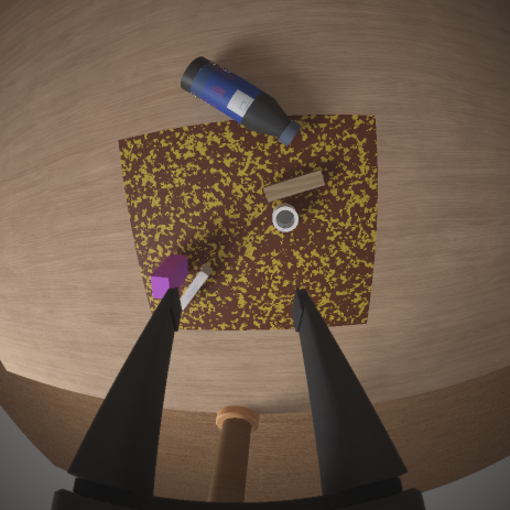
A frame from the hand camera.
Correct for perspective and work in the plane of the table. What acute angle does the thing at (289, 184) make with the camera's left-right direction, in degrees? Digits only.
19
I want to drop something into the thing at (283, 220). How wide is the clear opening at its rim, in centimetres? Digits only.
2.3
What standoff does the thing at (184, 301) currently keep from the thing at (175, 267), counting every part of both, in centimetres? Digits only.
1.0
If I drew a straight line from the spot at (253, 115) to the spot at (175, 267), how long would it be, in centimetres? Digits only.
20.7
